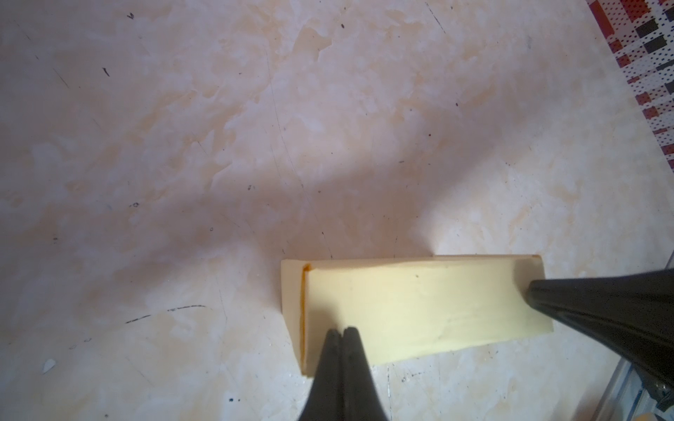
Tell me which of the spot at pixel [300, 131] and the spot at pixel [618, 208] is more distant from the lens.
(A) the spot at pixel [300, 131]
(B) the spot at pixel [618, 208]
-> (B) the spot at pixel [618, 208]
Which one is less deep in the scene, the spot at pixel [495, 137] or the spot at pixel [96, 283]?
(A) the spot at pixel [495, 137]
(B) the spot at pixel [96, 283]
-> (B) the spot at pixel [96, 283]
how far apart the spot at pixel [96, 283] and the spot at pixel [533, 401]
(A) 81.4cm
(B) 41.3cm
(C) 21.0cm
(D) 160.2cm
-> (B) 41.3cm
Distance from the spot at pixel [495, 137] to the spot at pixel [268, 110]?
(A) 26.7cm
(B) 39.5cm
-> (A) 26.7cm
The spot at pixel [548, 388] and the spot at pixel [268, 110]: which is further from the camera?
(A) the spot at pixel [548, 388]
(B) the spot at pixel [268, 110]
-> (A) the spot at pixel [548, 388]
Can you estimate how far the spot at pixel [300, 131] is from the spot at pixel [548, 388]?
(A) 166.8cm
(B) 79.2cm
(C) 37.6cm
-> (C) 37.6cm
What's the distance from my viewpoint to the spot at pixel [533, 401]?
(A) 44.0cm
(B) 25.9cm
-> (B) 25.9cm
